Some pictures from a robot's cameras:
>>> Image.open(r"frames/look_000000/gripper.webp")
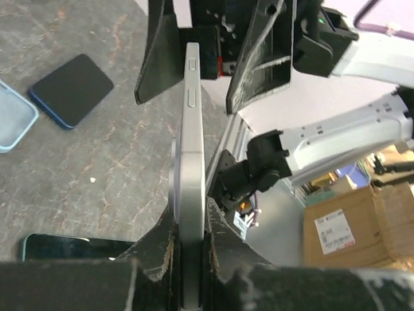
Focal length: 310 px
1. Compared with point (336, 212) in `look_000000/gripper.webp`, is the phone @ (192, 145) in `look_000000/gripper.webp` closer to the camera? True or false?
true
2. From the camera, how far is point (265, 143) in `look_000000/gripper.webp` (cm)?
approx. 55.7 centimeters
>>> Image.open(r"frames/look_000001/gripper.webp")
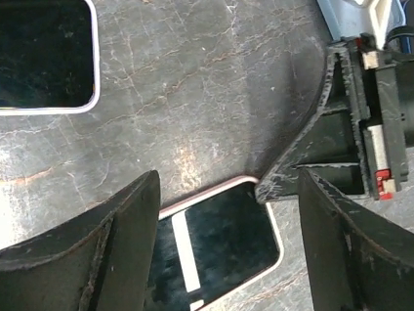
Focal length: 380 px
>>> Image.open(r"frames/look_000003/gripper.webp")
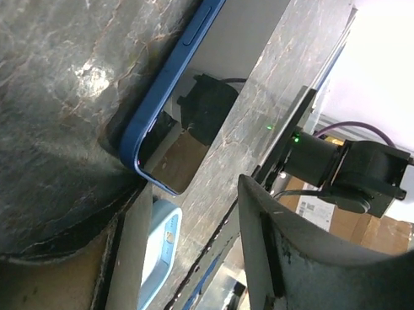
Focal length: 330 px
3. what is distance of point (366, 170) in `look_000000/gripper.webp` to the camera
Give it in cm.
approx. 121.7 centimeters
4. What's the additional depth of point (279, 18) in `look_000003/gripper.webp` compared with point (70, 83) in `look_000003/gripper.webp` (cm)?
approx. 11.7 centimeters
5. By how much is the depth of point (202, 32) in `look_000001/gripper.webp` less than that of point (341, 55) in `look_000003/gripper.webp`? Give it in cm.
36.5 centimeters
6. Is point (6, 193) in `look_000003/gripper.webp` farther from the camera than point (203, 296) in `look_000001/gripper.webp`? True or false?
false
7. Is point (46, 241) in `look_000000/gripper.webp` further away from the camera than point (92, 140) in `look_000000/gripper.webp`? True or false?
false
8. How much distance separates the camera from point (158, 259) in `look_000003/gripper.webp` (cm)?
approx. 19.7 centimeters
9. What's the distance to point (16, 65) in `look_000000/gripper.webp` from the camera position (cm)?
approx. 38.4 centimeters
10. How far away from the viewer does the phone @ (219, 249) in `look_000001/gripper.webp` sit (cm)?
approx. 27.7 centimeters
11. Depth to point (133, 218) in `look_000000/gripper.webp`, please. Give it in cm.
approx. 41.9 centimeters
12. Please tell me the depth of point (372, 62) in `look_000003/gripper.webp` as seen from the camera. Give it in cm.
approx. 63.9 centimeters
